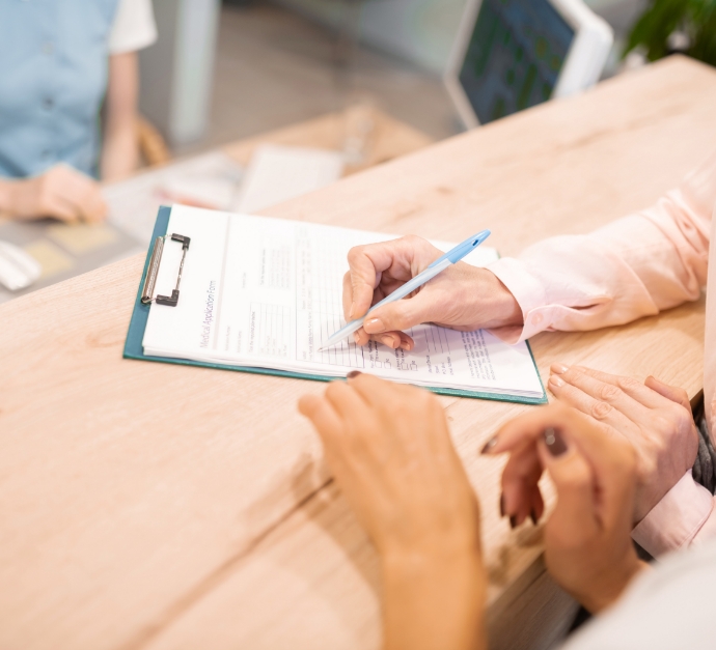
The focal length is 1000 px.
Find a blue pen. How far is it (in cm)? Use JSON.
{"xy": [413, 284], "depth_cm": 69.0}
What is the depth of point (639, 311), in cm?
79.6
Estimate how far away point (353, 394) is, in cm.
60.6
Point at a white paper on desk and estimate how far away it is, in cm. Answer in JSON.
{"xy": [302, 309], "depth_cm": 71.3}
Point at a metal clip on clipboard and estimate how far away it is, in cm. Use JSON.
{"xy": [156, 272], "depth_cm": 70.2}
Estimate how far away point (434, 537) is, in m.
0.560
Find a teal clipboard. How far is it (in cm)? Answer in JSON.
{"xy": [144, 314], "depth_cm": 67.9}
